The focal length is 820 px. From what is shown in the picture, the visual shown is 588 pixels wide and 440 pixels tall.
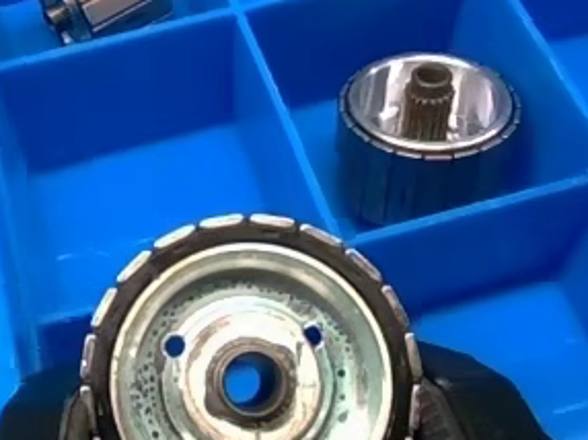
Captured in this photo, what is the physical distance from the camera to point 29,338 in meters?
0.111

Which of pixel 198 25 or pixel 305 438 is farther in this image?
pixel 198 25

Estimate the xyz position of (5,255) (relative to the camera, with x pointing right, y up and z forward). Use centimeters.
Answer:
(-4.2, -0.5, 11.3)

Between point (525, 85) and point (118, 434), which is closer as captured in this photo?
point (118, 434)

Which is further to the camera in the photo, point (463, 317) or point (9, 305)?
point (463, 317)

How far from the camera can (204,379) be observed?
9.2 cm

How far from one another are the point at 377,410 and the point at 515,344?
7.2cm

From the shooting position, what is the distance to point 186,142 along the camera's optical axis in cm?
17.7

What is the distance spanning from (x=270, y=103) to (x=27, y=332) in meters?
0.064

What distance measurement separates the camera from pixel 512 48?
0.538ft

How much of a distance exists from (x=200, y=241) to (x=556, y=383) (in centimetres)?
8.6

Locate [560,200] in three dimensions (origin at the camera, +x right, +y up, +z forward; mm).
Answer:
(43, 3, 142)

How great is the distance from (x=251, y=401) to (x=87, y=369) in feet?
0.063

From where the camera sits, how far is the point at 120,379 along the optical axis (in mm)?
90

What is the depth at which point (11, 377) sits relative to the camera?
0.337ft

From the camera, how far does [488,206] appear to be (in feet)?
0.453

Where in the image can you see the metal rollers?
(249, 381)

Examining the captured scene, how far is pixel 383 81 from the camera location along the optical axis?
164mm
